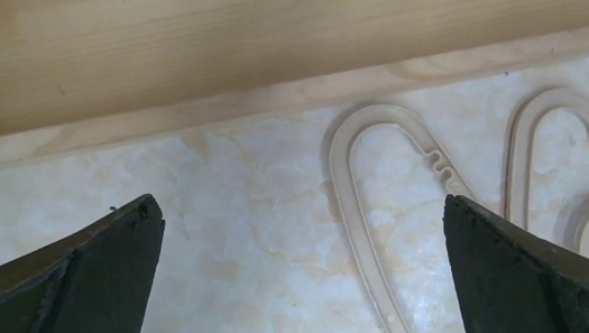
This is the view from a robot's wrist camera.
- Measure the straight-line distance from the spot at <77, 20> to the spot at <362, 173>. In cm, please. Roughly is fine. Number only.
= 22
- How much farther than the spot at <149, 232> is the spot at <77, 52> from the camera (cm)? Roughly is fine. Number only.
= 18
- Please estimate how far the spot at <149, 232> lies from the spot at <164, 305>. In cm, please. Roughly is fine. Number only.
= 22
